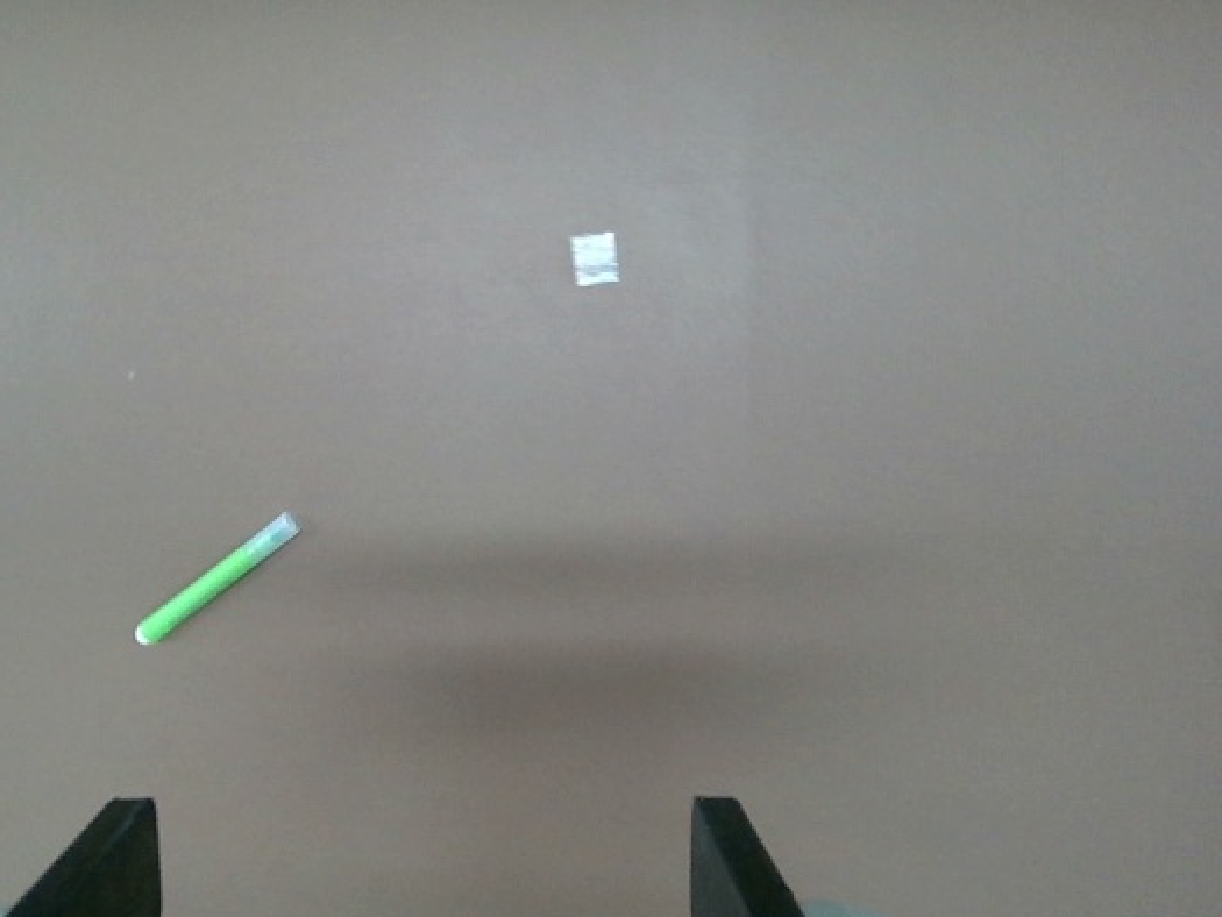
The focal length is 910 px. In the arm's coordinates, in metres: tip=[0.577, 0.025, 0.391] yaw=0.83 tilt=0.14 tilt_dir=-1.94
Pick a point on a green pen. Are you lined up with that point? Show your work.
Green pen: at (278, 534)
Spot straight below the gripper: (551, 487)
Error right in the image ≈ -0.174 m
Error up in the image ≈ -0.030 m
Image right, in the arm's axes = (cos(yaw), sin(yaw)) = (cos(0.83), sin(0.83)) = (0.675, 0.738)
Image up, in the arm's axes = (-sin(yaw), cos(yaw)) = (-0.738, 0.675)
Move = error right × image right + error up × image up = -0.174 × (0.675, 0.738) + (-0.030) × (-0.738, 0.675) = (-0.095, -0.149) m
Target = tip + move = (0.577, 0.025) + (-0.095, -0.149) = (0.482, -0.124) m
Distance to move = √((-0.095)² + (-0.149)²) = 0.177 m
Lined up (within 0.02 m)? 0.177 ≥ 0.02, so no
